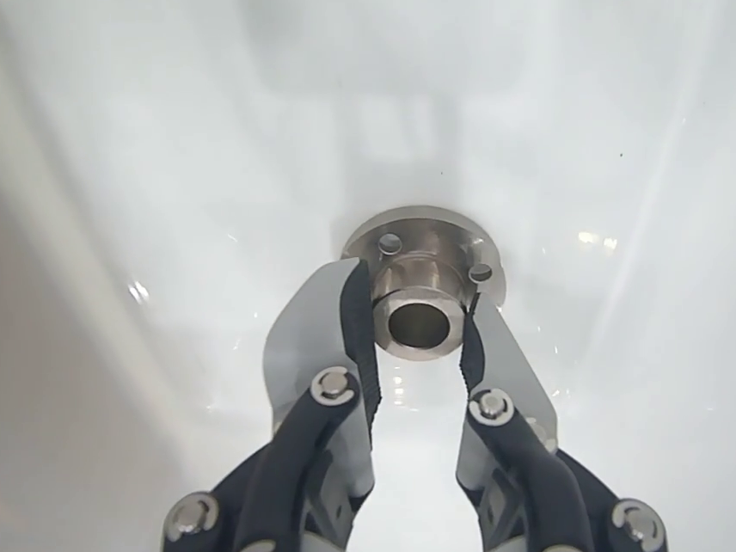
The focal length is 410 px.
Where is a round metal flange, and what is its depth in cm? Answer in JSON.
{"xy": [429, 259], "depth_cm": 12.2}
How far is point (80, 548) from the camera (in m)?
0.13
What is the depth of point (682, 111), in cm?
10.5
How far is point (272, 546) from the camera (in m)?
0.06
